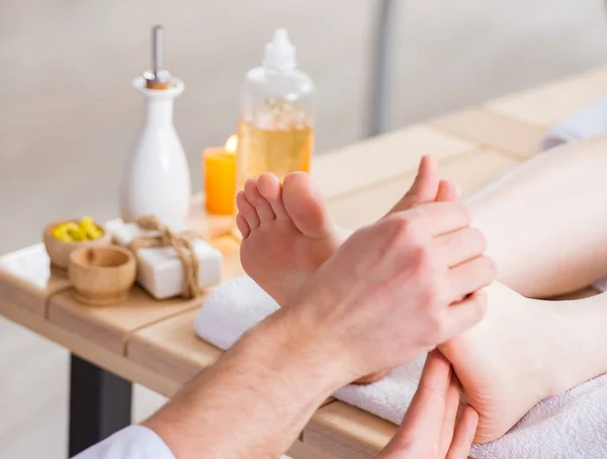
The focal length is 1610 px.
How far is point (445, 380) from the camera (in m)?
1.424
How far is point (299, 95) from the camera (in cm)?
183.3
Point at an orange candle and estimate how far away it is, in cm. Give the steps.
Position in the image: (221, 178)
Opposite edges: (220, 213), (231, 135)
Size in the image = sqrt((231 - 220)^2 + (213 - 135)^2) = 79 px
True size ≈ 9.3 cm
Depth = focal length * true size / size in the image = 1610 * 9.3 / 79 = 189.5 cm
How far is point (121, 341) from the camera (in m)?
1.634
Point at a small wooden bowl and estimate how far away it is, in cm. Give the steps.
Position in the image: (68, 247)
Opposite edges: (46, 248), (110, 236)
Size in the image = sqrt((110 - 46)^2 + (248 - 236)^2) = 65 px
True size ≈ 7.0 cm
Depth = focal length * true size / size in the image = 1610 * 7.0 / 65 = 173.4 cm
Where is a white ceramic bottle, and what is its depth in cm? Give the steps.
Position in the image: (157, 151)
Opposite edges: (157, 215), (159, 25)
Size in the image = sqrt((159 - 157)^2 + (215 - 25)^2) = 190 px
True size ≈ 21.0 cm
Depth = focal length * true size / size in the image = 1610 * 21.0 / 190 = 177.9 cm
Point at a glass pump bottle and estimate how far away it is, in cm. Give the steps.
Position in the image: (275, 115)
Opposite edges: (269, 170), (285, 30)
Size in the image = sqrt((285 - 269)^2 + (170 - 30)^2) = 141 px
True size ≈ 15.8 cm
Depth = focal length * true size / size in the image = 1610 * 15.8 / 141 = 180.4 cm
